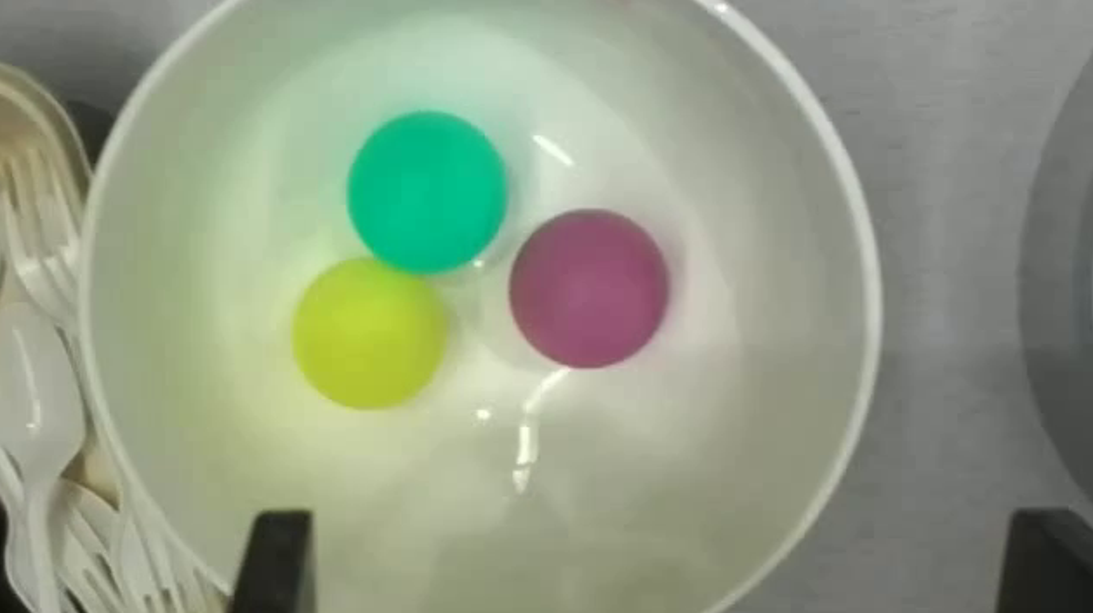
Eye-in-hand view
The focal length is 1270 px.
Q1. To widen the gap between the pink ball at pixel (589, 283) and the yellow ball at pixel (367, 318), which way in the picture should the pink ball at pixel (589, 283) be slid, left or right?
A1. right

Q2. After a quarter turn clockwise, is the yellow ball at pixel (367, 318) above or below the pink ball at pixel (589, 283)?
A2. above

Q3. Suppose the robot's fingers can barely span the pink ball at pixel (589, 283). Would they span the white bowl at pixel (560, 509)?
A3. no

